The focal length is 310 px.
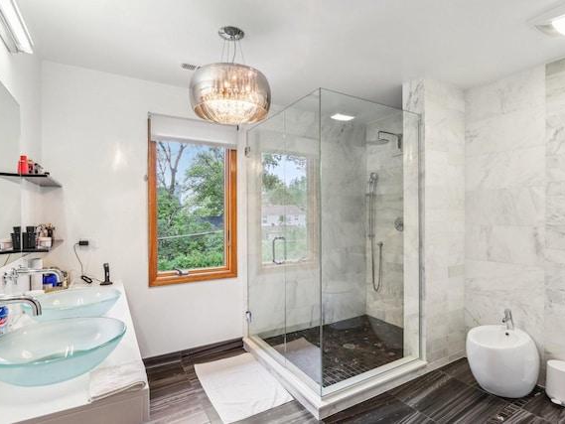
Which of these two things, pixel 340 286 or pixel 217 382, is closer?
pixel 217 382

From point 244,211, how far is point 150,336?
1447mm

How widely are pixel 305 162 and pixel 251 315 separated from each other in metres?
1.68

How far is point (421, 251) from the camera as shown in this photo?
8.97 ft

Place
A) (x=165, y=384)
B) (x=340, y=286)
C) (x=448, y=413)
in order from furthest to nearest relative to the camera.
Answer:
(x=340, y=286) → (x=165, y=384) → (x=448, y=413)

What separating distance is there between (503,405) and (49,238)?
3381 mm

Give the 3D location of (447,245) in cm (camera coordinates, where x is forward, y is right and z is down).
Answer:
(282, 152, 31)

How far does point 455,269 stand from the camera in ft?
9.45

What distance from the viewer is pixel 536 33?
6.51 feet

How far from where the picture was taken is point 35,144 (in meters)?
2.24

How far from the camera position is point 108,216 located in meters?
2.64

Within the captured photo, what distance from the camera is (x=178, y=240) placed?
3.02 meters

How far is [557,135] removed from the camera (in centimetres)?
234

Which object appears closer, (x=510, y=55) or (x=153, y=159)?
(x=510, y=55)

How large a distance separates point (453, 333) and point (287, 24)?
2.93 m

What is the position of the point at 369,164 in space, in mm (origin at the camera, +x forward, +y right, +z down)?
(3129, 889, -482)

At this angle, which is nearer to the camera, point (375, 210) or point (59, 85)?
point (59, 85)

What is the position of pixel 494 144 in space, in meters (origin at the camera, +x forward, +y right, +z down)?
(2.72, 1.89, -0.60)

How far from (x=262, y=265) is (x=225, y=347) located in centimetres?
89

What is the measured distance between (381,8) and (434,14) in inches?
13.1

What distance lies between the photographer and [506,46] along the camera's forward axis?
84.5 inches

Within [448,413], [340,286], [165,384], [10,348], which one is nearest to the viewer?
[10,348]

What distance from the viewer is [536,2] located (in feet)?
5.56
